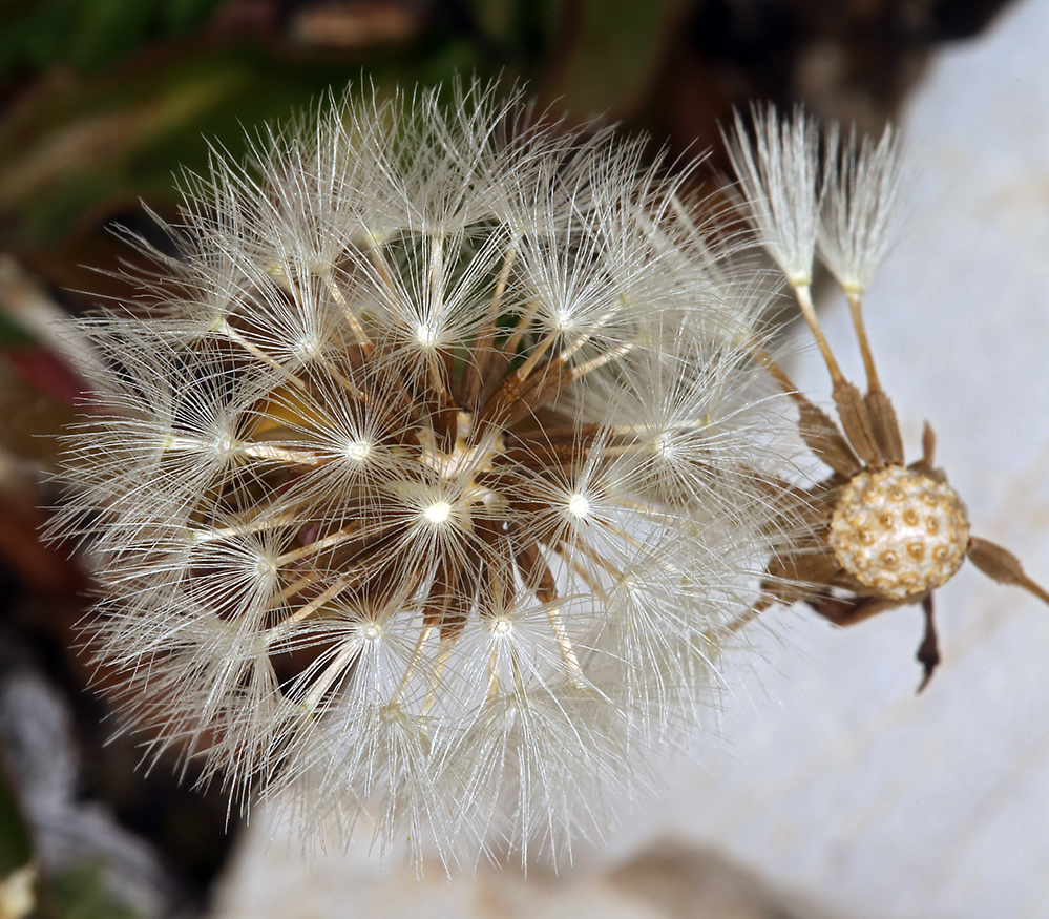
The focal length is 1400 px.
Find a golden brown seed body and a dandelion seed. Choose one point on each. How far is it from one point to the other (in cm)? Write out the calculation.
Golden brown seed body: at (899, 531), depth ≈ 5.8 cm
Dandelion seed: at (426, 474), depth ≈ 5.4 cm
Gap in the image plane ≈ 1.9 cm
Depth gap = 5.8 − 5.4 = 0.4 cm
Distance = √(gap in the image plane² + depth gap²) = √(1.9² + 0.4²) = 1.9 cm
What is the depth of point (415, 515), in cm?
5.4
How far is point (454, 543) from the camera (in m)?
0.05
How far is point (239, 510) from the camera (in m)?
0.06
